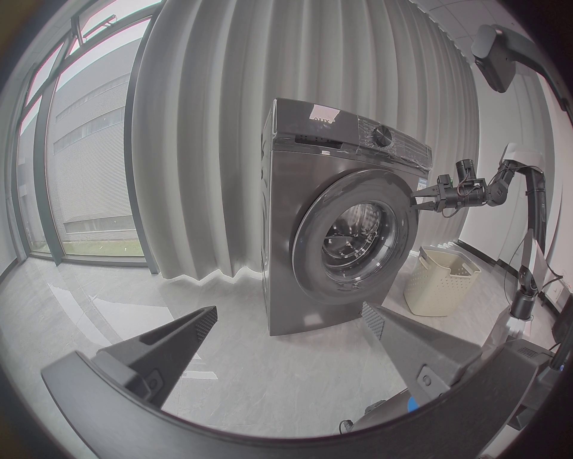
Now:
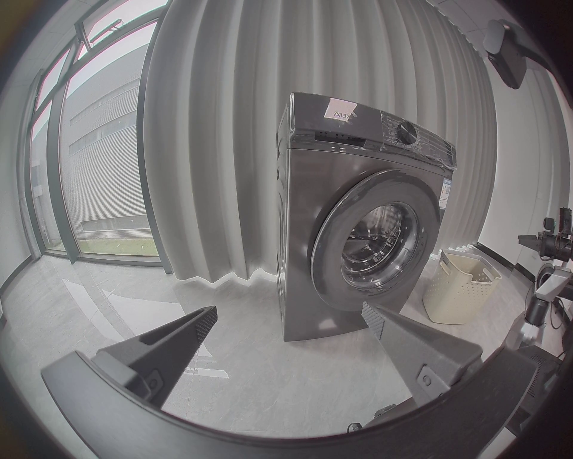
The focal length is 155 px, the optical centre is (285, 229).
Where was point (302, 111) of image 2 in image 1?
[284, 116]
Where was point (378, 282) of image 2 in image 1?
[358, 277]
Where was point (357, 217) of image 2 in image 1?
[336, 214]
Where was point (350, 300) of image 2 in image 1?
[334, 294]
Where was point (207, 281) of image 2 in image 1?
[193, 279]
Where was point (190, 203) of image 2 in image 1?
[176, 201]
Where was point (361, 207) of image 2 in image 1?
[339, 205]
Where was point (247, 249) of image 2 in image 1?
[232, 247]
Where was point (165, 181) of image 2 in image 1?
[151, 180]
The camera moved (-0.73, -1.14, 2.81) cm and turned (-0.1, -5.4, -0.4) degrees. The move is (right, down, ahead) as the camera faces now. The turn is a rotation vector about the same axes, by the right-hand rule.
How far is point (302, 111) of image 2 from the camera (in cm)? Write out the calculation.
Match in image 1: (284, 116)
Lens distortion: too large to triangulate
Depth ~ 26.1 cm
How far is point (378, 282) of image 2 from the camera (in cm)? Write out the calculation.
Match in image 1: (358, 277)
Lens distortion: too large to triangulate
Depth ~ 49.1 cm
